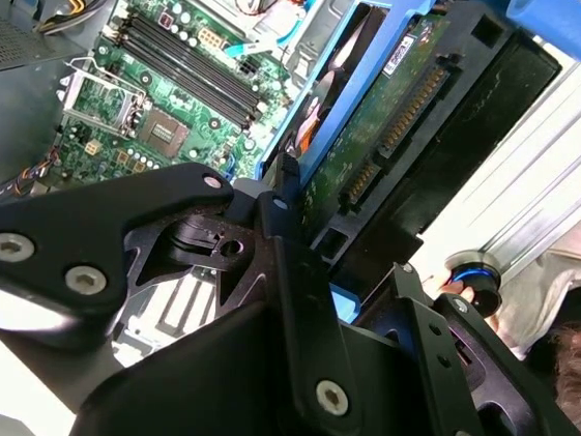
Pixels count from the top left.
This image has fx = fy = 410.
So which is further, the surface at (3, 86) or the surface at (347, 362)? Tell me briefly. the surface at (3, 86)
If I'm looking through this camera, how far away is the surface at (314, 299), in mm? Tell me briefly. 85 mm.
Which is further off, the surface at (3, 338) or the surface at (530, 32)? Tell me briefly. It would be the surface at (530, 32).
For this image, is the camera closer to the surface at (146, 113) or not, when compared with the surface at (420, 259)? Yes
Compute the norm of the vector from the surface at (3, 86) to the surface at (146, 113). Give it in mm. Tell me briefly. roughly 126 mm
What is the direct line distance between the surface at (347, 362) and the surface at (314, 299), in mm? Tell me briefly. Estimated: 15 mm.
